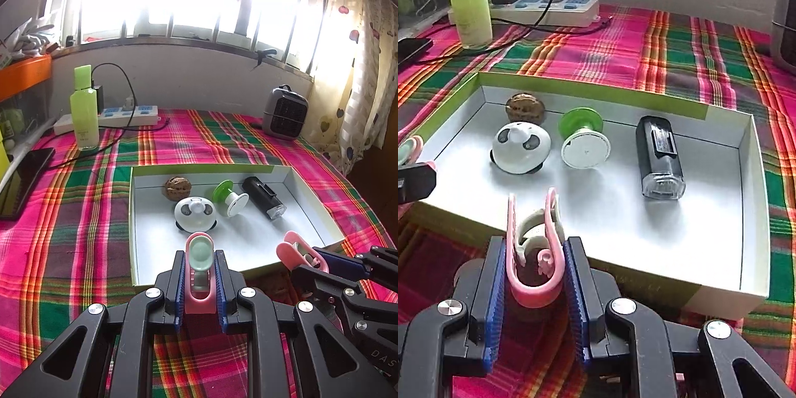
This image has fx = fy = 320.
Of the green-edged white box @ (752, 214) and pixel (572, 388), the camera is closer to pixel (572, 388).
Of pixel (457, 391) and pixel (576, 45), the camera is closer to pixel (457, 391).
Of pixel (666, 315) and pixel (771, 160), the camera is closer to pixel (666, 315).
Of pixel (504, 353) and pixel (613, 241), the camera is closer to pixel (504, 353).
The distance separating pixel (457, 391) and pixel (504, 353) is roughly 3.3 centimetres.
In the real scene, pixel (572, 388) and pixel (771, 160) are separated by 22.5 centimetres, point to point.
As the crow flies, pixel (613, 241) to the green-edged white box @ (752, 214) is 9.2 centimetres.
